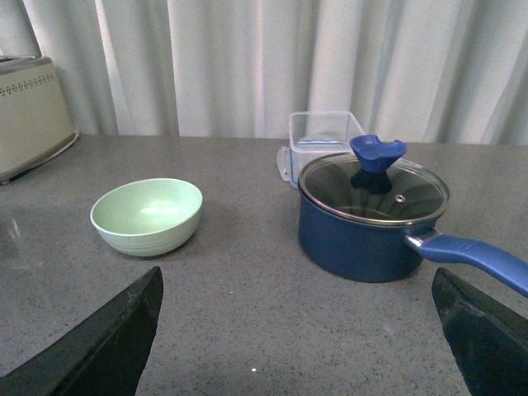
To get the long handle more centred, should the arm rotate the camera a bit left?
no
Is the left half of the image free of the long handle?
yes
